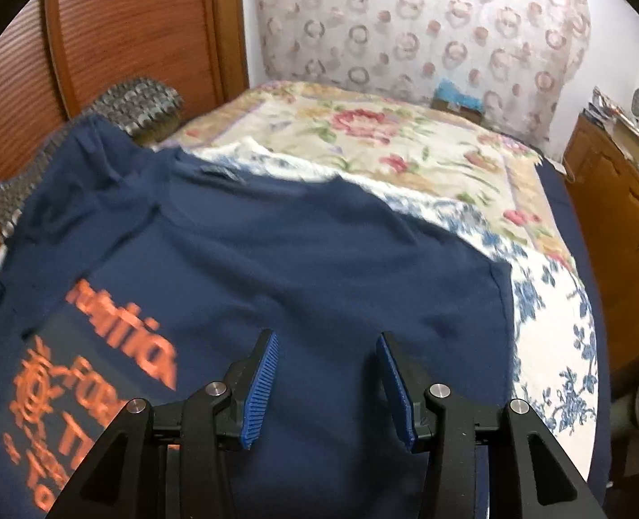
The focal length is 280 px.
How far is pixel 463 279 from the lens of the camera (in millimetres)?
155

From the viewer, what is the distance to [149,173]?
238 mm

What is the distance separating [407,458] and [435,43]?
6.339ft

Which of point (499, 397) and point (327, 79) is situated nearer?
point (499, 397)

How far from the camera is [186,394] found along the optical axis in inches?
4.68

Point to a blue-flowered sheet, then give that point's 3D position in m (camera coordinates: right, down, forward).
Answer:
[554, 327], at (0.167, 0.047, 0.139)

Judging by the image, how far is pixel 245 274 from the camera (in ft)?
0.524

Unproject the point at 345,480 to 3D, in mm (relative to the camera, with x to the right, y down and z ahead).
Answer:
(11, 98, 94)

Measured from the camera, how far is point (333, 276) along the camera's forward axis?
6.43 inches

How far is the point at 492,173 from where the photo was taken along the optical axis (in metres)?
0.746

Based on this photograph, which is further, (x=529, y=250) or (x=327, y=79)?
(x=327, y=79)

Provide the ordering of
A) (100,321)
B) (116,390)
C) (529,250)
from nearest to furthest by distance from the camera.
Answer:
1. (116,390)
2. (100,321)
3. (529,250)

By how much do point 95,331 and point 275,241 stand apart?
0.471ft

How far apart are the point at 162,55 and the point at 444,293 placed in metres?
1.141

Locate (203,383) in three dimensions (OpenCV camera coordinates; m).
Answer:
(-0.060, 0.063, 0.124)

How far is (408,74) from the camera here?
1446 millimetres

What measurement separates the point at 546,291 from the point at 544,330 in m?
0.035

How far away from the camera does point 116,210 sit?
20.3 cm
